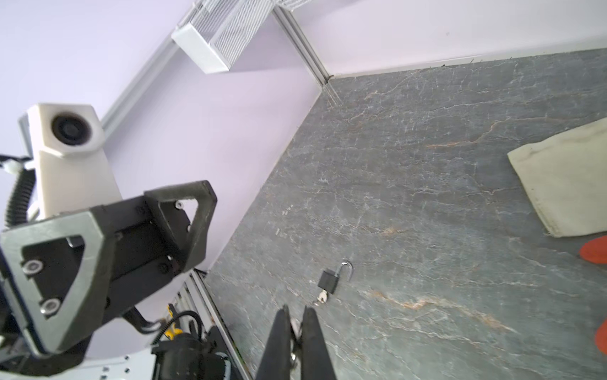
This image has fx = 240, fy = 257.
The black padlock @ column 329, row 280 — depth? Answer in a sentence. -> The photo places the black padlock @ column 329, row 280 at a depth of 0.437 meters.
whether the point at column 487, row 122 is farther from the viewer than the point at column 87, row 315 -> Yes.
distance from camera to the point at column 357, row 193? Answer in a sentence. -> The estimated depth of the point at column 357, row 193 from the camera is 0.503 meters.
What's the distance from my viewpoint to the point at column 277, row 12? Answer in a sentence. -> Measured from the camera, the point at column 277, row 12 is 0.682 meters away.
Taking 0.1 meters as the threshold, is the point at column 473, row 337 beyond it from the camera? -> Yes.
From the black padlock @ column 329, row 280, how far is the point at column 277, row 12? Answer in a sentence. -> Taking depth into account, the black padlock @ column 329, row 280 and the point at column 277, row 12 are 0.691 meters apart.
Depth estimate for the point at column 394, row 122, please. Answer in a sentence. -> The point at column 394, row 122 sits 0.534 meters from the camera.
